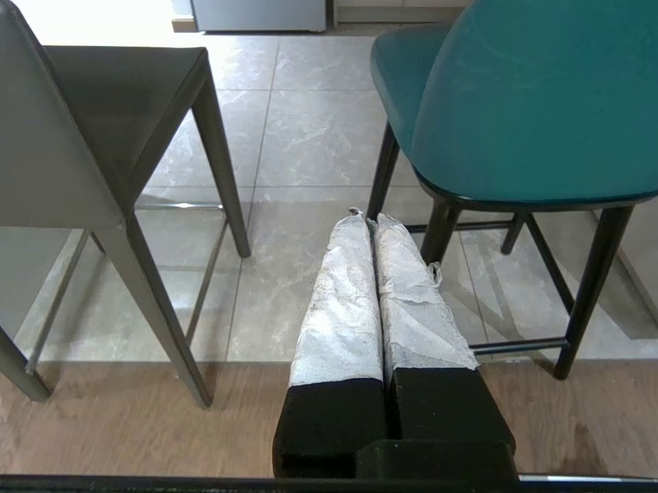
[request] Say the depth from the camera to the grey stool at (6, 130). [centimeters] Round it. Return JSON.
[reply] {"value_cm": 41}
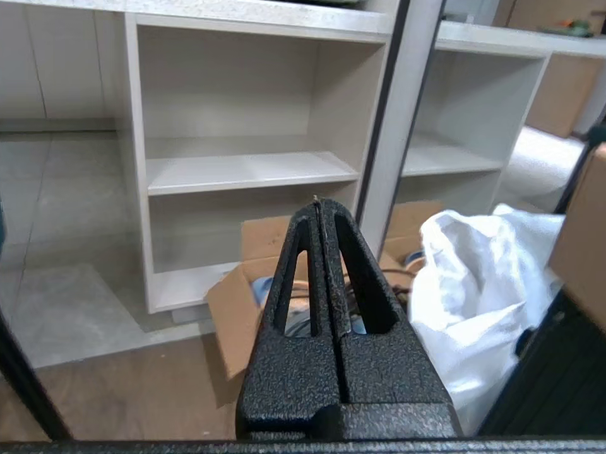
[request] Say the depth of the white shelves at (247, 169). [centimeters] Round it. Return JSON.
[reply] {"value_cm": 101}
